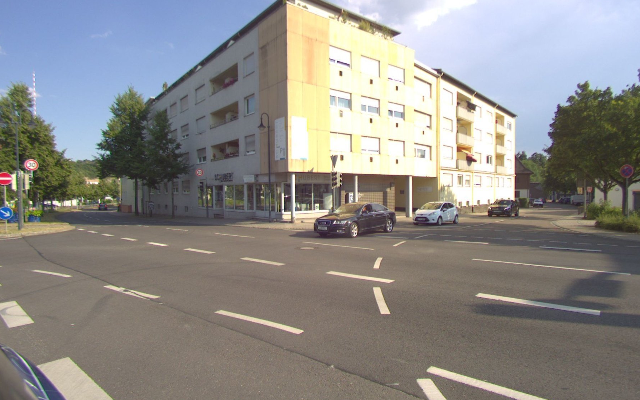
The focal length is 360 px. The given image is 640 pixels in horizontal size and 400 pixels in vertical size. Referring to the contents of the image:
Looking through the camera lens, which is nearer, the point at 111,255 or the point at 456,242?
the point at 111,255

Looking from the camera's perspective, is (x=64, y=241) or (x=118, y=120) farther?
(x=118, y=120)

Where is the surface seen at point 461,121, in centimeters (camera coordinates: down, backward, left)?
(-834, -3926, -1547)

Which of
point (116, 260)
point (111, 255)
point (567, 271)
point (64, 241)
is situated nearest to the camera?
point (567, 271)

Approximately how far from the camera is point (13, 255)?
10.5 metres

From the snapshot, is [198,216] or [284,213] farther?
[198,216]

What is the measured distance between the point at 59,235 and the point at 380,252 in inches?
630

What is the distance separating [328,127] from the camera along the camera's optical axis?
23.2 meters

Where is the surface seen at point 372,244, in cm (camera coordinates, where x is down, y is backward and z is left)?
(148, -1239, -182)

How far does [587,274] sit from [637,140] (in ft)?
44.0

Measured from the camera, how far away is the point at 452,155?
36.0 metres

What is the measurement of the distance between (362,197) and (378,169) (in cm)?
285

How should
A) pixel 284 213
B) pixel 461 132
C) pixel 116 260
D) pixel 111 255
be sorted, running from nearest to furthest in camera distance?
pixel 116 260, pixel 111 255, pixel 284 213, pixel 461 132

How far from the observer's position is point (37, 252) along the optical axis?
10976 millimetres

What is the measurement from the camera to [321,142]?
22918 millimetres

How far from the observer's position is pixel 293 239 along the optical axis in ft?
45.9

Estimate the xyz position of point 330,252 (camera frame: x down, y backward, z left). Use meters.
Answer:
(1.47, -10.20, -0.29)

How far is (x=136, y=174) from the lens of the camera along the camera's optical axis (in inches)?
1505

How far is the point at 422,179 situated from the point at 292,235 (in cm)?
2189

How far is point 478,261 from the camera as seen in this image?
8570 mm

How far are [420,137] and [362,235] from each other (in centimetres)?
1838

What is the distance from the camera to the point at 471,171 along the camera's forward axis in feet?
131

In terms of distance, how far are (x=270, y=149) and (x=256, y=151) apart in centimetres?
215
